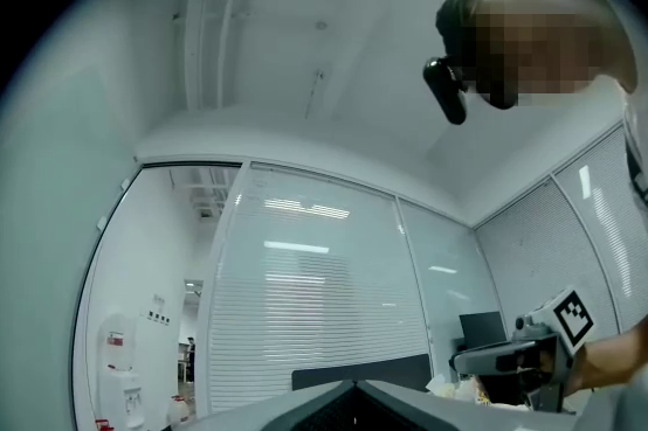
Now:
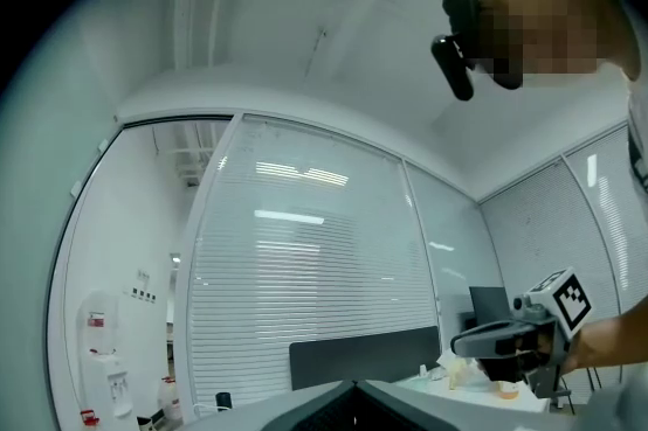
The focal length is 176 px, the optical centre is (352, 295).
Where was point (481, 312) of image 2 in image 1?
[472, 339]
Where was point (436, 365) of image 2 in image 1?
[426, 390]
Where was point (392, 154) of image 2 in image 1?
[386, 193]
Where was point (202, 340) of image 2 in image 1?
[220, 366]
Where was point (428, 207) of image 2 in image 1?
[421, 241]
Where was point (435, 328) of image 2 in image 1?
[426, 356]
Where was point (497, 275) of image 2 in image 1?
[494, 297]
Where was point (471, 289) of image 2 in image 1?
[462, 317]
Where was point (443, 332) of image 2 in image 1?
[435, 358]
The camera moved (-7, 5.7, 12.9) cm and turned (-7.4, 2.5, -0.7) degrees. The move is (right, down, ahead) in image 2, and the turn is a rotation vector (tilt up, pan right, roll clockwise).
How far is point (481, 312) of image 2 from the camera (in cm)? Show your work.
In image 1: (472, 339)
Lens distortion: too large to triangulate
Estimated depth ≈ 102.4 cm
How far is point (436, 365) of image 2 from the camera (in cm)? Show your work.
In image 1: (426, 390)
Lens distortion: too large to triangulate
Estimated depth ≈ 92.1 cm
